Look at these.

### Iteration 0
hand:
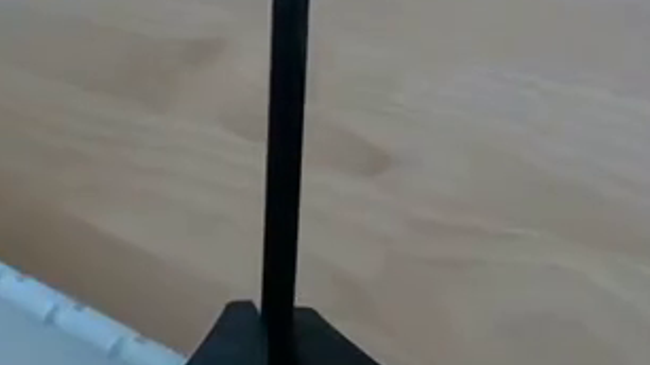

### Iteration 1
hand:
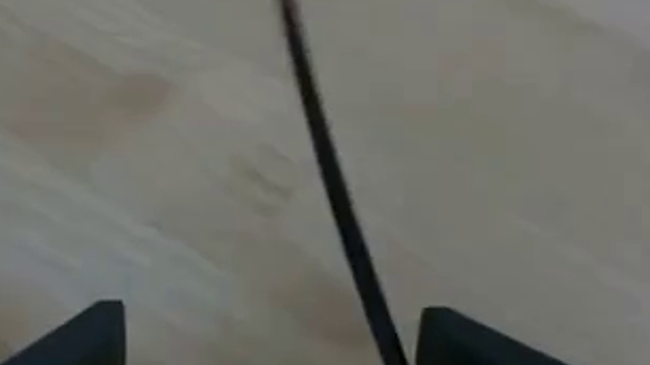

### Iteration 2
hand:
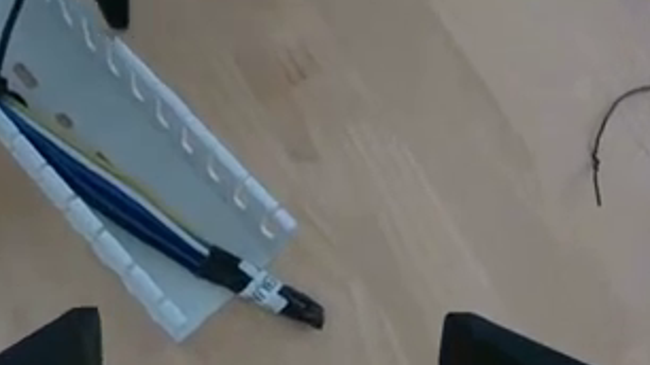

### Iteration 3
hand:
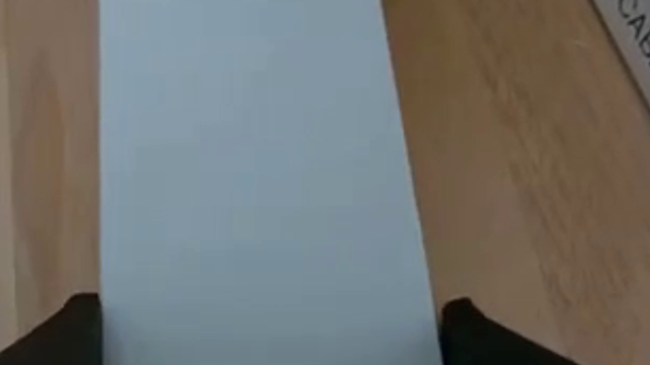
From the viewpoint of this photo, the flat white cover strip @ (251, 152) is 11.4 centimetres away.
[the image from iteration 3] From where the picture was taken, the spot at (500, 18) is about 15.5 centimetres away.
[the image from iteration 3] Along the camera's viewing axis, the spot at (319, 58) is 12.3 centimetres out.
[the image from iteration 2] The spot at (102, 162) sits 25.7 centimetres from the camera.
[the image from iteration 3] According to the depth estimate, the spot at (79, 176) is 12.3 centimetres from the camera.
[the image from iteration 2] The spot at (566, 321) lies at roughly 27.8 centimetres from the camera.
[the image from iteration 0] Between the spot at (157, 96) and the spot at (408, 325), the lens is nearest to the spot at (408, 325).
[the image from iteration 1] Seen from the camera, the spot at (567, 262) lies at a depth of 15.3 centimetres.
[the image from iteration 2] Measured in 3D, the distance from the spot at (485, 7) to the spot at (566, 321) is 13.5 centimetres.
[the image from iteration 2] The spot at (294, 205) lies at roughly 27.0 centimetres from the camera.
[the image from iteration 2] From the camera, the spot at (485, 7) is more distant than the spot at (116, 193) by 6.4 centimetres.
